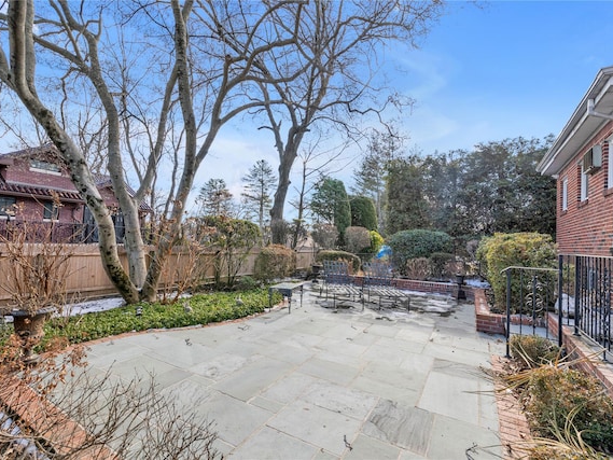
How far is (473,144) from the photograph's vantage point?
14.9m

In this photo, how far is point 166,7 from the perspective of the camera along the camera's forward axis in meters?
7.35

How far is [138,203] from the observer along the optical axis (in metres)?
7.15

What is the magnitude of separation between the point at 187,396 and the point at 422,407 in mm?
2128

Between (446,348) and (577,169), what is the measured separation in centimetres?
621

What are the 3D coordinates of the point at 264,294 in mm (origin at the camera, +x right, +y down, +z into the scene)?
(-1043, 1594, 7760)

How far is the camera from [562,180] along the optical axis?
31.2 ft

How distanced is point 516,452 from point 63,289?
232 inches

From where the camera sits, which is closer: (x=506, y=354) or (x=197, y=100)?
(x=506, y=354)

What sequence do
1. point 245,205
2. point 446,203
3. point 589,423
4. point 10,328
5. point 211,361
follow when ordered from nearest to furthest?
point 589,423, point 211,361, point 10,328, point 446,203, point 245,205

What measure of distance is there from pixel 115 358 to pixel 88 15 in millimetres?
8098

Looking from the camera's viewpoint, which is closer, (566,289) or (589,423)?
(589,423)

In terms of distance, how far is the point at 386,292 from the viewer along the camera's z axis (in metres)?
7.25

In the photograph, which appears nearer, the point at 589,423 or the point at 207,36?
the point at 589,423

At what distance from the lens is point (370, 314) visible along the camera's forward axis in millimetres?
6588

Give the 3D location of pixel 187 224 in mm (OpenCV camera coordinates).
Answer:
(-2987, -132, 7851)

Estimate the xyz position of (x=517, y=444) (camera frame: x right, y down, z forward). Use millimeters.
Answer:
(1531, 1560, 2368)

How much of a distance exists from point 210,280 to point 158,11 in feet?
22.8

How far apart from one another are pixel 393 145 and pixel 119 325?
435 inches

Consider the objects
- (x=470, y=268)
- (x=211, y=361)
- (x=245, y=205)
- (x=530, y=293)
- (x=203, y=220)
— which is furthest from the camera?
(x=245, y=205)

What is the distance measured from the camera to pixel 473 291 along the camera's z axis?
28.3ft

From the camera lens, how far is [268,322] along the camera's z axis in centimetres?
572

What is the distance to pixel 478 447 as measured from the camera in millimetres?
2322
